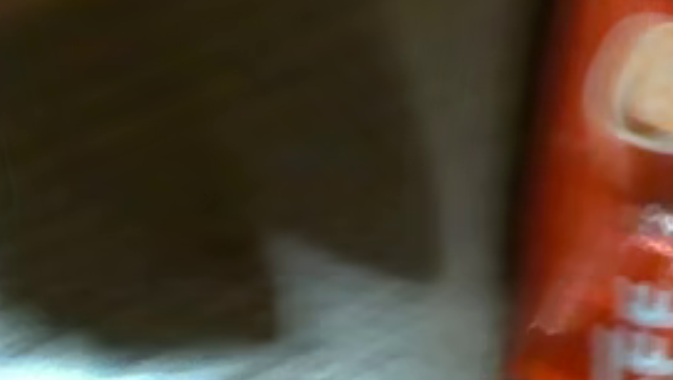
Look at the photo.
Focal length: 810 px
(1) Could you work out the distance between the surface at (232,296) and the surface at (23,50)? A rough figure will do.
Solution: approx. 4 centimetres
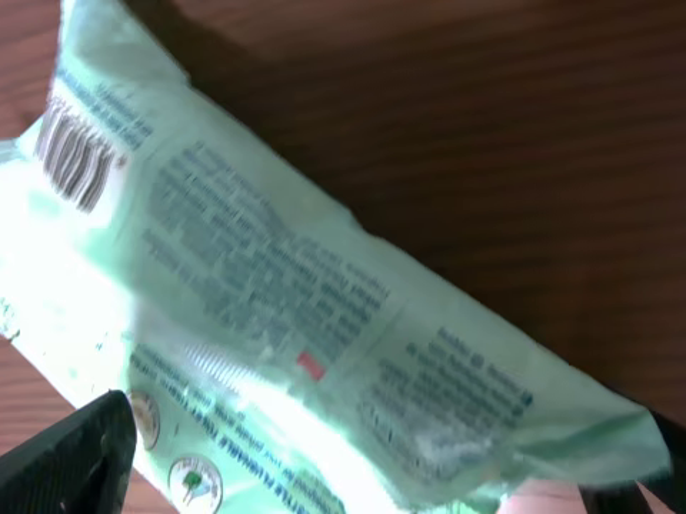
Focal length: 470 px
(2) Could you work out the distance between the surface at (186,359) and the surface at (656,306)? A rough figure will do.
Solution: approx. 9 centimetres
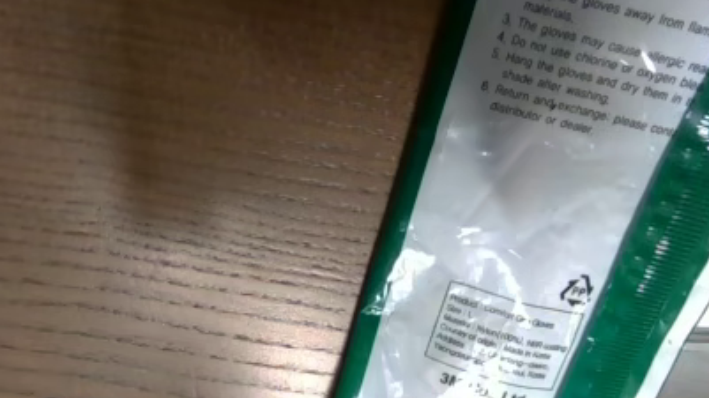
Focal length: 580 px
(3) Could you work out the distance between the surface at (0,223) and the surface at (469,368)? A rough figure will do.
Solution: approx. 12 centimetres
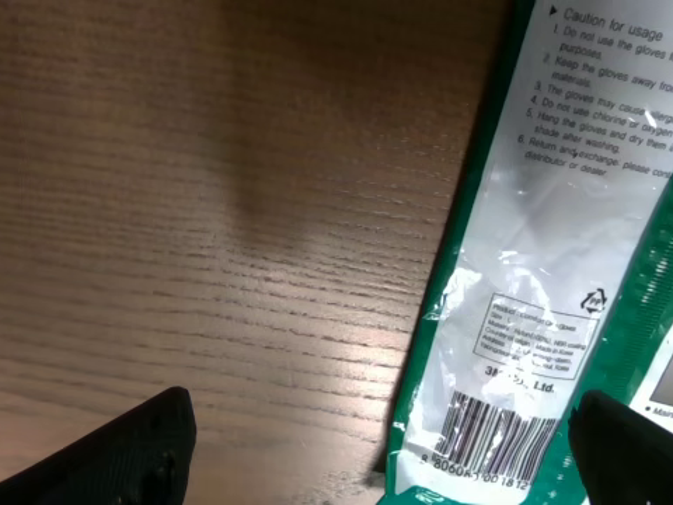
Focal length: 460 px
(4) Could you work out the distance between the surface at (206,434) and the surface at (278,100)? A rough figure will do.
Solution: approx. 12 centimetres
